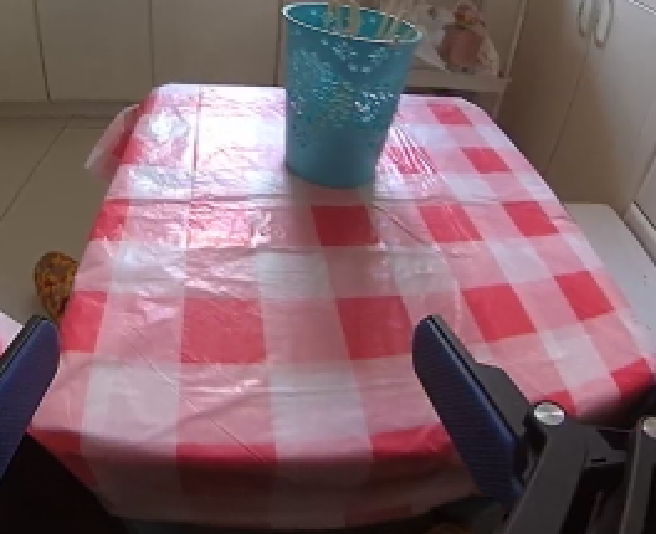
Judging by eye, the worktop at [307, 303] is 32.8 centimeters from the camera.
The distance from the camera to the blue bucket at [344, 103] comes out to 36.6 centimeters.
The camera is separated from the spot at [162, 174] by 40.4 centimeters.
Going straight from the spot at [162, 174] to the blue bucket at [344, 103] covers 19.0 centimeters.
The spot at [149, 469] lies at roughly 22.2 centimeters from the camera.
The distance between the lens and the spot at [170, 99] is 51.9 centimeters.
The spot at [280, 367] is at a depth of 28.2 centimeters.
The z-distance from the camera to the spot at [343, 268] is 36.2 centimeters.
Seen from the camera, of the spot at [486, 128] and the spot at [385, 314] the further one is the spot at [486, 128].
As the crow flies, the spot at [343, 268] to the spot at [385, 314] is 5.5 centimeters.
